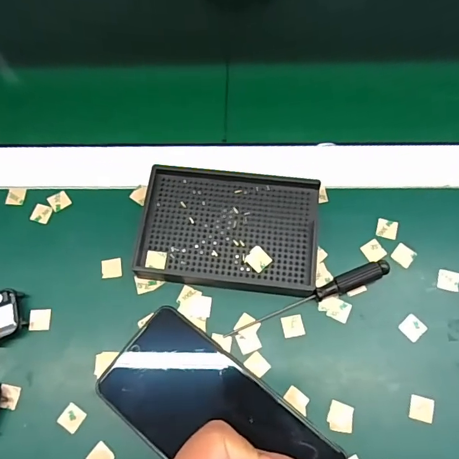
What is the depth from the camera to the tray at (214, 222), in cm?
33.9
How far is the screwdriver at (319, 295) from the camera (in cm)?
31.8
